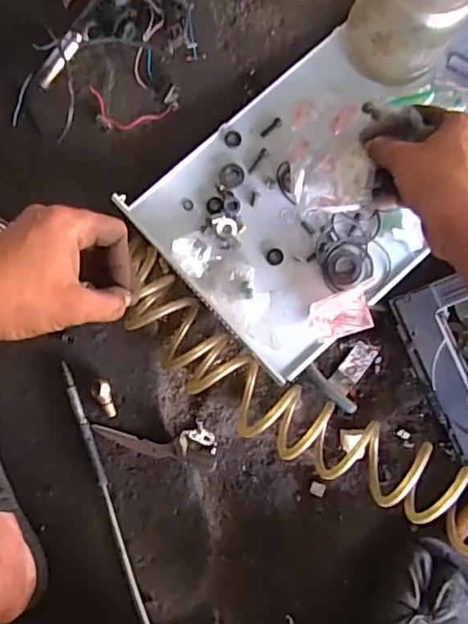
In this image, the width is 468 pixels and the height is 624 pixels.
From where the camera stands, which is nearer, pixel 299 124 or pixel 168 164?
pixel 299 124

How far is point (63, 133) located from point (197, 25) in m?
0.18

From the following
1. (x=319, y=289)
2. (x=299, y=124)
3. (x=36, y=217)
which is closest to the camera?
(x=36, y=217)

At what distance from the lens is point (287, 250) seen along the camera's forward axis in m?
0.54

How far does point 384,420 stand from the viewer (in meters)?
0.57

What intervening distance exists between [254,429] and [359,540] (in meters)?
0.16

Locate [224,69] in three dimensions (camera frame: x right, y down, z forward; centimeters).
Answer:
(-1.0, -25.9, 56.6)

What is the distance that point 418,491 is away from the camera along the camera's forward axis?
54.8 centimetres

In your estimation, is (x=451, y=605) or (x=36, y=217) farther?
(x=451, y=605)

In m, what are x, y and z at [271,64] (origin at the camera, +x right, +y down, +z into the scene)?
(0.040, -0.263, 0.560)

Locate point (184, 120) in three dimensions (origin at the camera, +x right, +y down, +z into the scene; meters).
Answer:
(-0.053, -0.204, 0.565)

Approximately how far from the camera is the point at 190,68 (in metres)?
0.57

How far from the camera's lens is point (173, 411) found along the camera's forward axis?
22.55 inches

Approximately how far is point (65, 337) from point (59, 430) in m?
0.10

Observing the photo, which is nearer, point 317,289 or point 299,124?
point 299,124

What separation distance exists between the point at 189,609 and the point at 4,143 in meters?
0.53

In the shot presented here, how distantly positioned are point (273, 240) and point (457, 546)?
1.133ft

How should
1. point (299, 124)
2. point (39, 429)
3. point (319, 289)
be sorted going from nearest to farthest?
point (299, 124) < point (319, 289) < point (39, 429)

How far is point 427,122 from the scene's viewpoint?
414 millimetres

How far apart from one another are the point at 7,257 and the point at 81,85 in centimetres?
30.6

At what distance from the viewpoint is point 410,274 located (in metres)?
0.53

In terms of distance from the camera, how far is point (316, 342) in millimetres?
524

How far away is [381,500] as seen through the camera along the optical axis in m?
0.53
